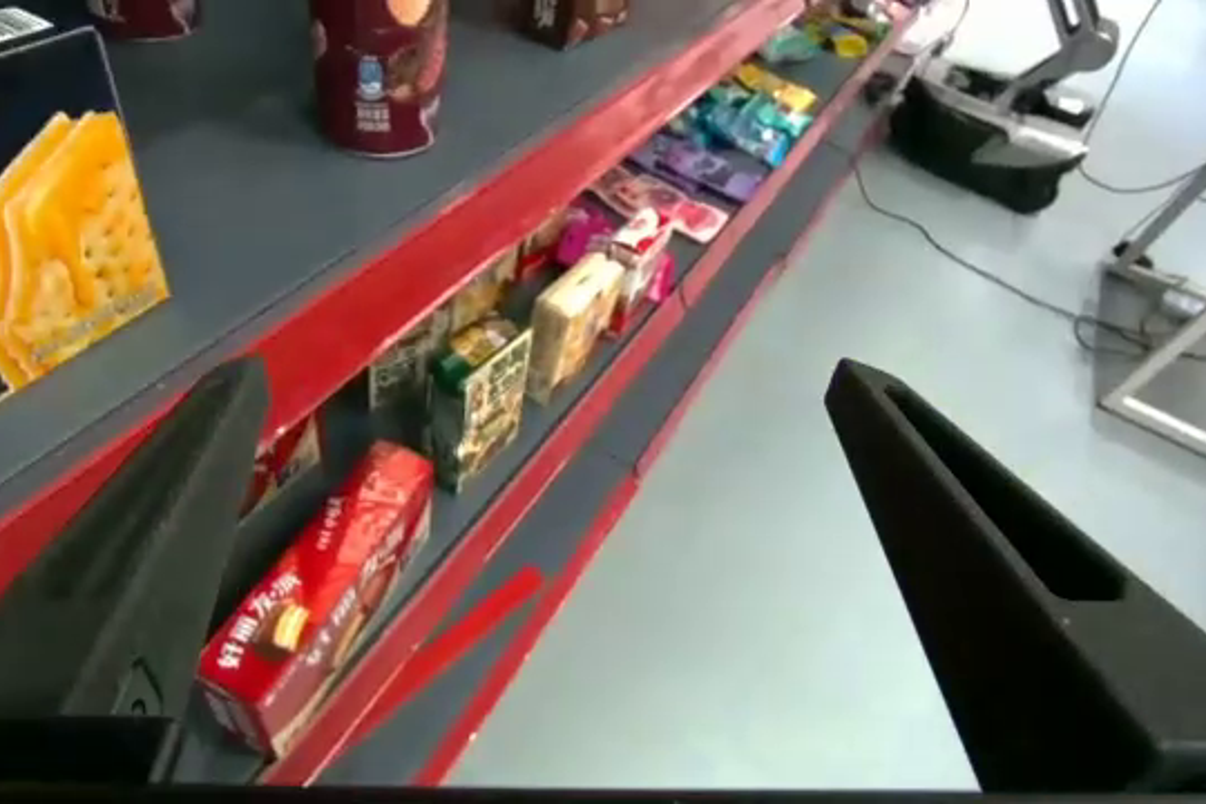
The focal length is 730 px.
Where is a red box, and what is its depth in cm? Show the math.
Location: (278, 648)
Endpoints: (228, 726), (412, 451)
Size in the image = sqrt((412 - 228)**2 + (726 - 451)**2) = 331 px
Real size ~ 23.7 cm
Distance from the camera = focal length * real size / size in the image = 730 * 23.7 / 331 = 52.3 cm
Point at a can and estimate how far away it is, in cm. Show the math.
Location: (378, 36)
Endpoints: (316, 78), (441, 78)
Size in the image = 441 - 316 = 125 px
Real size ~ 5.9 cm
Distance from the camera = focal length * real size / size in the image = 730 * 5.9 / 125 = 34.5 cm
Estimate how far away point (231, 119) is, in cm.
37.0
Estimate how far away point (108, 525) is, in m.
0.08
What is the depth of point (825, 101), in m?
1.06
